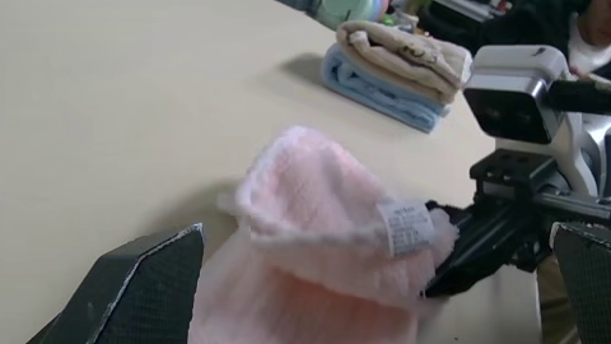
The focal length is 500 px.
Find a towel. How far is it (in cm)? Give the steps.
Pixel: (432, 68)
Edge pixels: (392, 81), (411, 34)
Apparent size = sqrt((411 - 392)^2 + (81 - 34)^2) = 51 px
Real size: about 6.2 cm
Distance = focal length * real size / apparent size = 500 * 6.2 / 51 = 60.8 cm
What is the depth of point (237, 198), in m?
0.241
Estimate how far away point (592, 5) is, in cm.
124.7
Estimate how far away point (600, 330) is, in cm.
8.4
